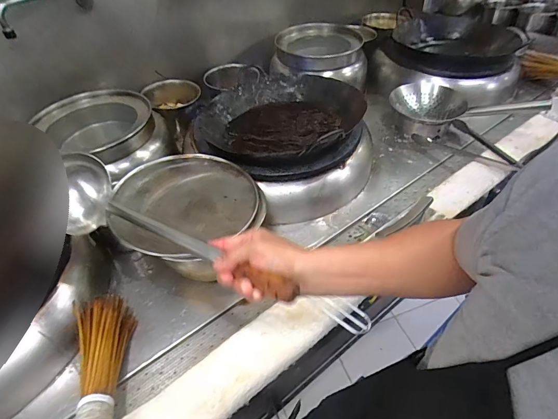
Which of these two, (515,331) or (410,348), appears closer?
(515,331)

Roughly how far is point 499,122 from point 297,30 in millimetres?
792

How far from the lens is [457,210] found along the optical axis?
31.89 inches

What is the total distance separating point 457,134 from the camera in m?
1.055

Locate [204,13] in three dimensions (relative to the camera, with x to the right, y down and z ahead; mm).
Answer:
(-290, -765, 1335)

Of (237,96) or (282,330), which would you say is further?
(237,96)

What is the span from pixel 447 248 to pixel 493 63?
3.298 ft

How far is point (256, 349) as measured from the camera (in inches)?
23.04

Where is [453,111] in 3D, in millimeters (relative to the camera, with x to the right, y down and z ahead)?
(535, -300, 1044)

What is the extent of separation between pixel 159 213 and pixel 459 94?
101.9cm

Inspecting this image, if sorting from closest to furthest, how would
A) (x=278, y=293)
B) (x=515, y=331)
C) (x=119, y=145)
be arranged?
(x=515, y=331) < (x=278, y=293) < (x=119, y=145)

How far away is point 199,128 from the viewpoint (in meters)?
0.903

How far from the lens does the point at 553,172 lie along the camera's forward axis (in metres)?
0.214

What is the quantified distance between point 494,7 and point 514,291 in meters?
1.694

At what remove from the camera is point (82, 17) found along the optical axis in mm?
998

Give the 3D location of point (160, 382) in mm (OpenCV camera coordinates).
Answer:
(-211, 308, 608)

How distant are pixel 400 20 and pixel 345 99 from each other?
816 millimetres

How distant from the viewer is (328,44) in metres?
1.232

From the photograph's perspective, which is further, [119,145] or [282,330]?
[119,145]

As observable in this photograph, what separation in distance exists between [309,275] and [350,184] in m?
0.547

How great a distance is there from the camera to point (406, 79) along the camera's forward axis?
1214mm

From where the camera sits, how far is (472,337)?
23.9 centimetres

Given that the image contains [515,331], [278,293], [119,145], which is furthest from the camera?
[119,145]
